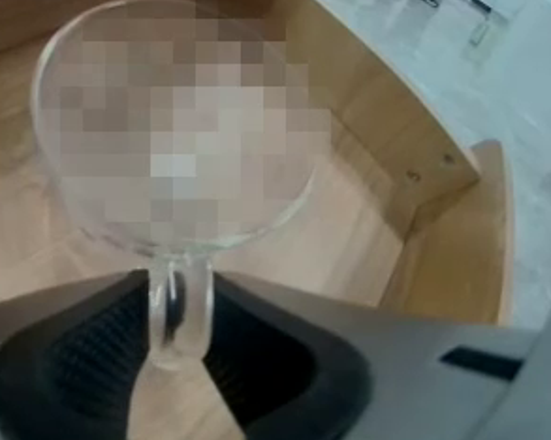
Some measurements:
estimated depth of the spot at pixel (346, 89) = 0.215 m
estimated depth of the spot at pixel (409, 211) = 0.248 m
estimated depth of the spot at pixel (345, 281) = 0.192 m
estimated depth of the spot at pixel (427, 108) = 0.195 m
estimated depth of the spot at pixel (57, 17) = 0.118 m
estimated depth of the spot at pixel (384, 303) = 0.204 m
